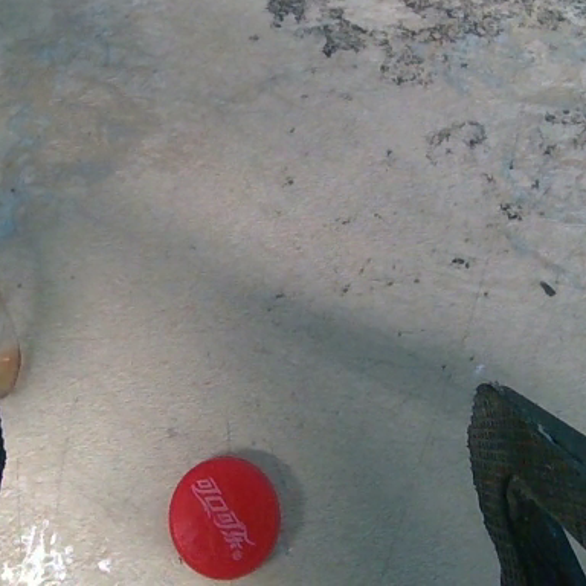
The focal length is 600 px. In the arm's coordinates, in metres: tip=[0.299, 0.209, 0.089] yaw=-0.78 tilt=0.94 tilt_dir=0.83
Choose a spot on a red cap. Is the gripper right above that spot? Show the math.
Red cap: at (225, 516)
Spot straight below the gripper: (251, 456)
Error right in the picture ≈ -0.007 m
Error up in the picture ≈ -0.016 m
Picture right, in the arm's axes = (cos(yaw), sin(yaw)) = (cos(-0.78), sin(-0.78)) = (0.711, -0.703)
Picture up, in the arm's axes = (-sin(yaw), cos(yaw)) = (0.703, 0.711)
Move = error right × picture right + error up × picture up = -0.007 × (0.711, -0.703) + (-0.016) × (0.703, 0.711) = (-0.016, -0.006) m
Goal = tip + move = (0.299, 0.209) + (-0.016, -0.006) = (0.283, 0.203) m
Length of the move = √((-0.016)² + (-0.006)²) = 0.017 m
Lined up (within 0.02 m)? 0.017 < 0.02, so yes
